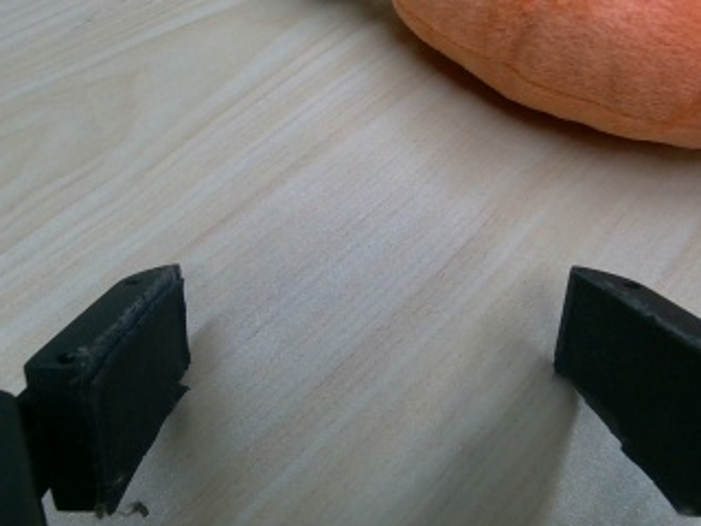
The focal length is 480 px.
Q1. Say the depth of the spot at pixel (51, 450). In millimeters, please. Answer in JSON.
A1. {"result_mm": 60}

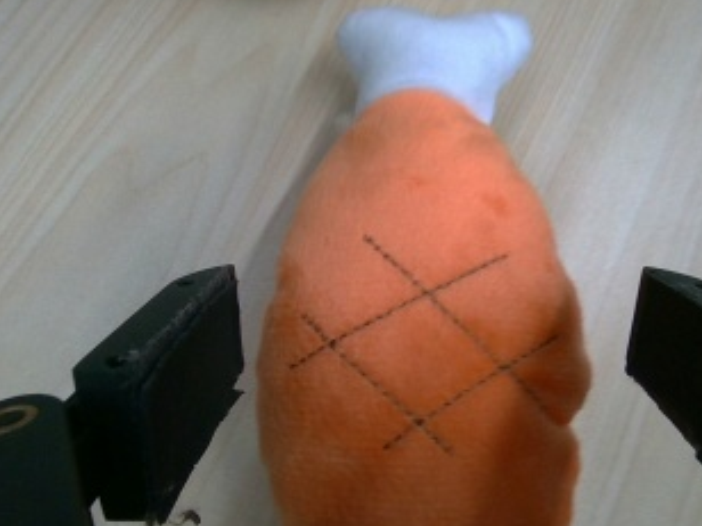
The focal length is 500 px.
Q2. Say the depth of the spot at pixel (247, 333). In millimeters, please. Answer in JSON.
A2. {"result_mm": 146}

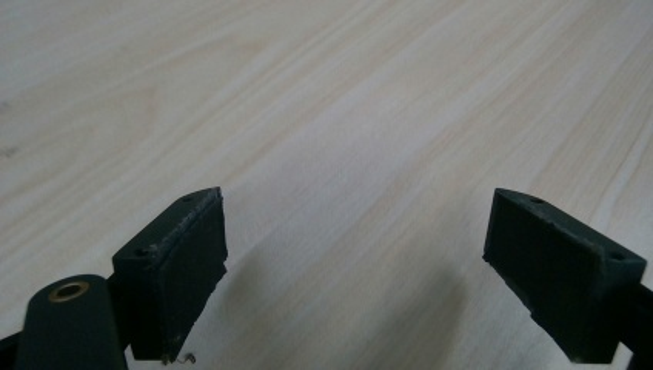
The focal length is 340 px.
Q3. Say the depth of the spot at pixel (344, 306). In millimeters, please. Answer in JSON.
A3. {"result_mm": 109}

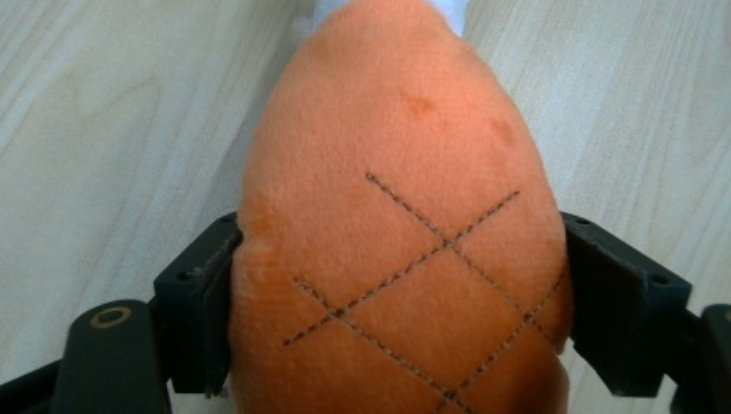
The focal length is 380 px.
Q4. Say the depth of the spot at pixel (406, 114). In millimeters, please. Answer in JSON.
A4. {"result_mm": 69}

